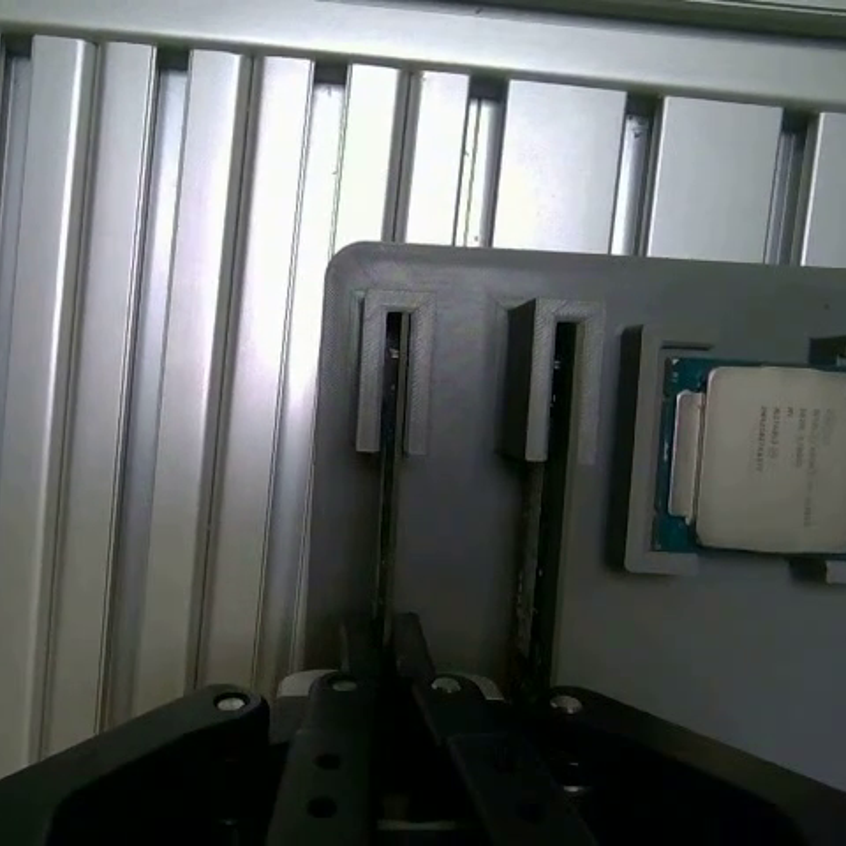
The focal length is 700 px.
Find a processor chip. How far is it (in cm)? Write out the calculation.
Pixel: (772, 450)
Opposite edges: (766, 552), (778, 368)
Apparent span = sqrt((778 - 766)**2 + (552 - 368)**2) = 184 px
Physical span ~ 4.2 cm
Distance from the camera = focal length * physical span / apparent span = 700 * 4.2 / 184 = 16.0 cm
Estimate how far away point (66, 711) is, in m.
0.18
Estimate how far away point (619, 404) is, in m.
0.17
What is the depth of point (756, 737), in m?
0.17
